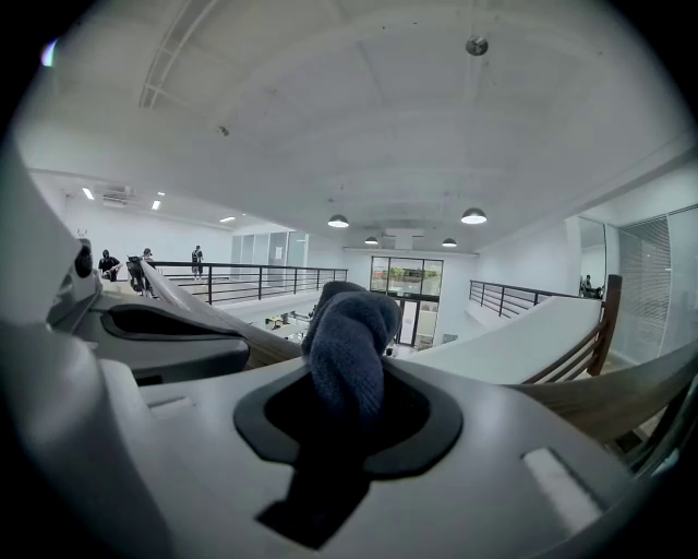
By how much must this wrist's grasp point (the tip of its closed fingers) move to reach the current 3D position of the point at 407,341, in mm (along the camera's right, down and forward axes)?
(2669, 3162, 7625)

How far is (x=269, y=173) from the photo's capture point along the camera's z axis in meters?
3.206

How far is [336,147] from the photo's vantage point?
2.935m

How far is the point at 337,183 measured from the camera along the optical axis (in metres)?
4.226

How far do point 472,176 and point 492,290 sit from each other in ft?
10.525

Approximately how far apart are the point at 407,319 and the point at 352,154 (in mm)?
7116

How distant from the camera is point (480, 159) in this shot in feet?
8.113

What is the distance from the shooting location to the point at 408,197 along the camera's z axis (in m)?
4.506

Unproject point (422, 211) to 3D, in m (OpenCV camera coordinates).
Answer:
(2.343, -2.230, 5.199)

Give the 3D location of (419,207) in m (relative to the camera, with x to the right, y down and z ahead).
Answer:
(2.159, -2.266, 5.031)

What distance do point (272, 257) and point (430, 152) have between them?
6277 millimetres

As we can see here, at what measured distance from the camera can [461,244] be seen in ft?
20.576

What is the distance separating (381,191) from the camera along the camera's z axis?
176.29 inches

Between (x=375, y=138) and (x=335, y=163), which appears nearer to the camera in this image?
(x=375, y=138)

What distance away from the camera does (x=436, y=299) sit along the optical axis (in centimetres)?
719.0

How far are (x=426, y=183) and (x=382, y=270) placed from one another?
16.022 ft

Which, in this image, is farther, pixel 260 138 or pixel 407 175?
pixel 407 175

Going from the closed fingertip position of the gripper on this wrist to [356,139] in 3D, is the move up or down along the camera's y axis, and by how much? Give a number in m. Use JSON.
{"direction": "up", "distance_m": 2.725}

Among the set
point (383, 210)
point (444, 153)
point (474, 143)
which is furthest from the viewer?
point (383, 210)

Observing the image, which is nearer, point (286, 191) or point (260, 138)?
point (260, 138)

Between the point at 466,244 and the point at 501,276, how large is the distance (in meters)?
2.712

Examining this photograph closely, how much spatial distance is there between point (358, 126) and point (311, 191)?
256.4cm

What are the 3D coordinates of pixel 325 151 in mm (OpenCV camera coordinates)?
(-605, -2682, 3022)

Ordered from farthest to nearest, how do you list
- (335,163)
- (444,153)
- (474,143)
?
1. (335,163)
2. (444,153)
3. (474,143)

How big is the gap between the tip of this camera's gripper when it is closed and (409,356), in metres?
1.745

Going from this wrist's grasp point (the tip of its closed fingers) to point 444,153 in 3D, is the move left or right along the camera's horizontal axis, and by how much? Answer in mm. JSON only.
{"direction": "right", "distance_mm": 1841}

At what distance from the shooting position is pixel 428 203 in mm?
4642
